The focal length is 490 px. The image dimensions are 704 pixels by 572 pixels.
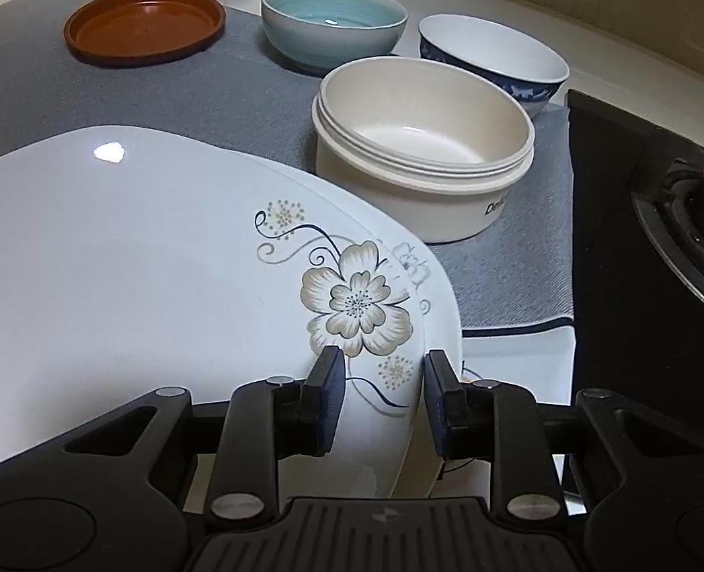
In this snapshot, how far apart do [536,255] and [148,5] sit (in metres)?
0.435

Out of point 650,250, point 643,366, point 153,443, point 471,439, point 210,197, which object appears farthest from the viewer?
point 650,250

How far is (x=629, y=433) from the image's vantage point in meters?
0.074

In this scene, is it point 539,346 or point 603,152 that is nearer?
point 539,346

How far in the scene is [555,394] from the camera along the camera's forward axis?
178 millimetres

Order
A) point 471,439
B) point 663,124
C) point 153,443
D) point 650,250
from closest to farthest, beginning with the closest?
point 153,443, point 471,439, point 650,250, point 663,124

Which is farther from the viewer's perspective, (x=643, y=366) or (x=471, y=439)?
(x=643, y=366)

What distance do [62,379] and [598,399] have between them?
0.162m

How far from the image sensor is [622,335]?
236 millimetres

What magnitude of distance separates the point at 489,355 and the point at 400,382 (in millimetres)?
75

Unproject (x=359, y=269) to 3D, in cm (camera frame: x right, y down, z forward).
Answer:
(0.2, -0.6, 17.0)

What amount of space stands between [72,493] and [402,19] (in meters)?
0.408

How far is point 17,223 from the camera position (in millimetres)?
168

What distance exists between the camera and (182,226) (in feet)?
0.616

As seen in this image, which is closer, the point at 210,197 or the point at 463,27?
the point at 210,197

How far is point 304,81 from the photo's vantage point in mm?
363

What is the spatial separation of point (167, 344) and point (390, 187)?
0.125 metres

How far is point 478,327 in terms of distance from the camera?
219mm

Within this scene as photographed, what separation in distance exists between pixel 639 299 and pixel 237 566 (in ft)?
0.896

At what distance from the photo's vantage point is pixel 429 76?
298 millimetres

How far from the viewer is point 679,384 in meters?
0.218

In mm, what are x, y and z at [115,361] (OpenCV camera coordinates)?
(-83, 28, 162)

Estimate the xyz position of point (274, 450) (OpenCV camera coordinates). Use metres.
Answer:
(-0.012, 0.026, 0.076)
